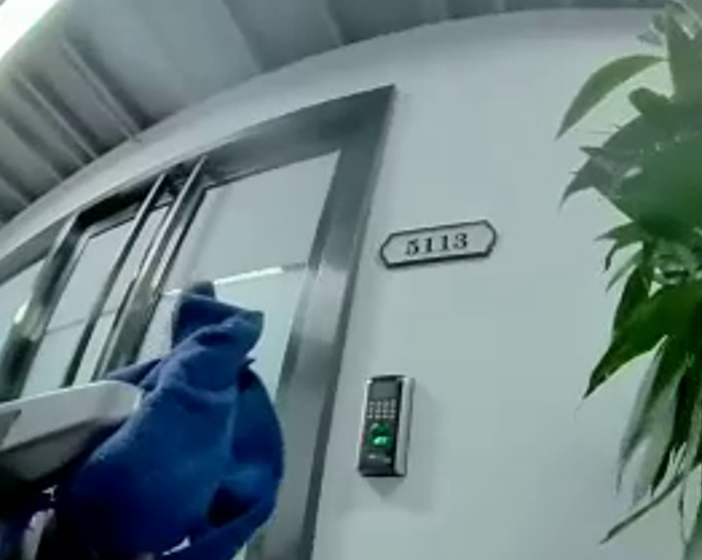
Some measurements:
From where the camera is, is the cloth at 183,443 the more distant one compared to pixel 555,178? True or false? false
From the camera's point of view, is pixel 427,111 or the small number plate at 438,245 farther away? pixel 427,111
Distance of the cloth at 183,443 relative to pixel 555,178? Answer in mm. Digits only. 1029
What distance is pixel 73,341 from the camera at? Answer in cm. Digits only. 150.4
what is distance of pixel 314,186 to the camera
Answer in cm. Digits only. 139.0
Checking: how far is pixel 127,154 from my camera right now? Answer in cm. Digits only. 245.1
